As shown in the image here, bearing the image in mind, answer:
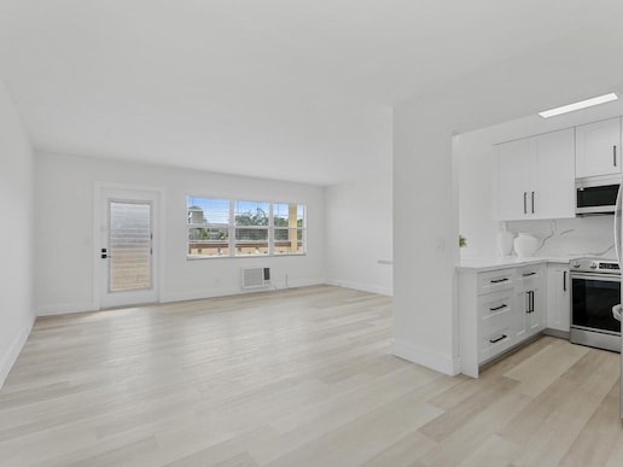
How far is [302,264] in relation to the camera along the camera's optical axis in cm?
776

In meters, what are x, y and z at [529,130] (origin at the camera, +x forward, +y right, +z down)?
(3.90, 2.54, -1.19)

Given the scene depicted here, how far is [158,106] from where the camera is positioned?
3224 mm

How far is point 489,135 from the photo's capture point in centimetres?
410

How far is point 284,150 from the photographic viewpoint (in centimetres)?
482

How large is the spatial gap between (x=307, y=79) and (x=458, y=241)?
6.01 ft

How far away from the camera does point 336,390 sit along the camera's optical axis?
2517 millimetres

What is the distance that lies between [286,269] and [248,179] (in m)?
2.17

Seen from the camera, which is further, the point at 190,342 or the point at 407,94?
the point at 190,342

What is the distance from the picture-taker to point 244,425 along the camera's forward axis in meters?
2.05

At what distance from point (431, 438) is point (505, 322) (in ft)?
5.62

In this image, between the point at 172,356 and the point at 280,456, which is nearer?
the point at 280,456

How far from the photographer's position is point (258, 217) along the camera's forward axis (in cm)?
723

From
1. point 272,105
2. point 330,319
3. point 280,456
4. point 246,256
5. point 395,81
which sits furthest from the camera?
point 246,256

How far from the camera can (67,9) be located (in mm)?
1838

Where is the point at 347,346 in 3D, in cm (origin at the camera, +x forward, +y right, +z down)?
(351, 38, 121)

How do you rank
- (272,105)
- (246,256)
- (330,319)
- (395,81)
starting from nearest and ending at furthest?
(395,81) → (272,105) → (330,319) → (246,256)

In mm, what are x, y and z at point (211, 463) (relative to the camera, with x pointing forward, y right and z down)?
(1695, -514, 1192)

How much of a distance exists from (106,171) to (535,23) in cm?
575

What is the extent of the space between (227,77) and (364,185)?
195 inches

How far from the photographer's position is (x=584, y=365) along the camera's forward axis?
2.99m

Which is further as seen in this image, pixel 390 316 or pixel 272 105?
pixel 390 316

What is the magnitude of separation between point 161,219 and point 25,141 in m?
2.21
